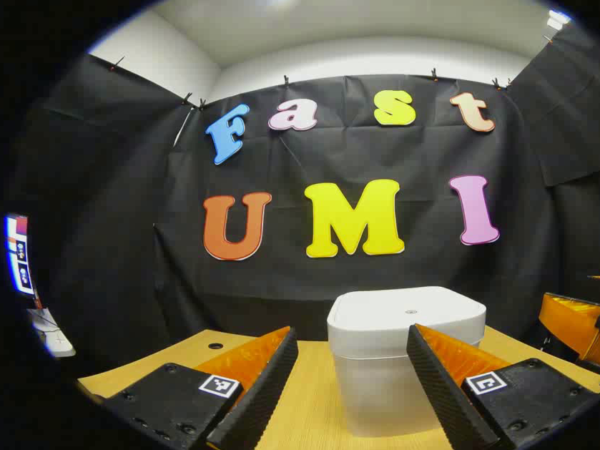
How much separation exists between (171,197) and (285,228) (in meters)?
0.59

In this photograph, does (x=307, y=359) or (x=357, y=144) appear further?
(x=357, y=144)

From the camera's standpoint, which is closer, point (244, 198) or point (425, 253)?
point (425, 253)

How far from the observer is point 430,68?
901 millimetres

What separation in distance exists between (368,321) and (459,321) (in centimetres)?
10.0

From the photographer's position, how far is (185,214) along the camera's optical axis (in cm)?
94.6

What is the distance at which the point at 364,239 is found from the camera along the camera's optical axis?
80.0cm

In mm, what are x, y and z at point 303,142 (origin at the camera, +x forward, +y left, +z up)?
(942, 0, 409)

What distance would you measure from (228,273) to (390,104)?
1.11m

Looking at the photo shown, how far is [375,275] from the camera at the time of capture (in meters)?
0.75

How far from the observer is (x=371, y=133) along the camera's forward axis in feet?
2.89

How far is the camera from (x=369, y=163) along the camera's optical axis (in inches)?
33.80

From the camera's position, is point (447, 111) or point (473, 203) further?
point (447, 111)

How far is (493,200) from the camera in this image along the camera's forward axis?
0.64 m

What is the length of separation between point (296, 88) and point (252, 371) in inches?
51.04

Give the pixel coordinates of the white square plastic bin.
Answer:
(402,358)

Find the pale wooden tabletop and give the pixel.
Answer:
(308, 428)

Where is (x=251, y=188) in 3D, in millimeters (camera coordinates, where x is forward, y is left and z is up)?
(948, 211, 173)

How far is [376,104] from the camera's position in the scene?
2.967 feet
